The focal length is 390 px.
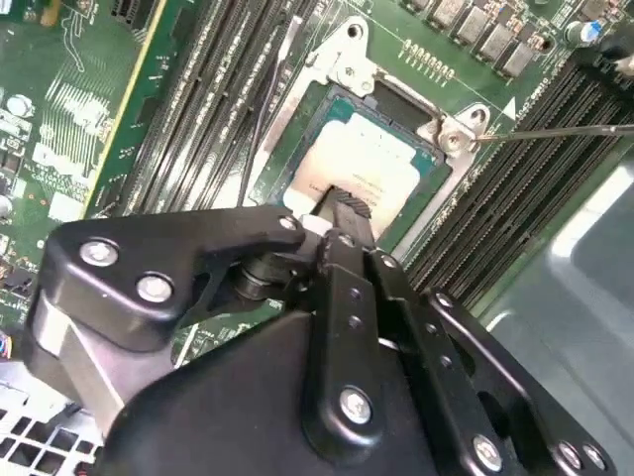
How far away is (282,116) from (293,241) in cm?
5.8

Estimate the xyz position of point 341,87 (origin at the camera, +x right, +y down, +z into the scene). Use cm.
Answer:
(0.9, -5.4, 14.2)

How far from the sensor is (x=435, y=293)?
125 mm

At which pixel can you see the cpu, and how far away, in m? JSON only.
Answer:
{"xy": [362, 169], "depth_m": 0.151}

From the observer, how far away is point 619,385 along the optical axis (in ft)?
0.410

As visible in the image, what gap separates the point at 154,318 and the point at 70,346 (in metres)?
0.018

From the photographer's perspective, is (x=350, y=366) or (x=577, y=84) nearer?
(x=350, y=366)

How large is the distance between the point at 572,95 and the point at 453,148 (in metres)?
0.046

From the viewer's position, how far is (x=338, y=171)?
0.151 metres

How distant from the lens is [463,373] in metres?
0.087

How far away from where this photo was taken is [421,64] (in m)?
0.141

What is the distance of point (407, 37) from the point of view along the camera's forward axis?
137mm

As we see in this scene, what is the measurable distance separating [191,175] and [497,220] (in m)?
0.129

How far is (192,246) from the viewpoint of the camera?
0.286 ft

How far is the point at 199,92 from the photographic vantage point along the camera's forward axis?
0.142 meters

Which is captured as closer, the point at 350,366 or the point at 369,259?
the point at 350,366

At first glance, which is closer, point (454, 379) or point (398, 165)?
point (454, 379)

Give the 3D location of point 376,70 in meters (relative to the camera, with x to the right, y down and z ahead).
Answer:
(0.022, -0.059, 0.142)
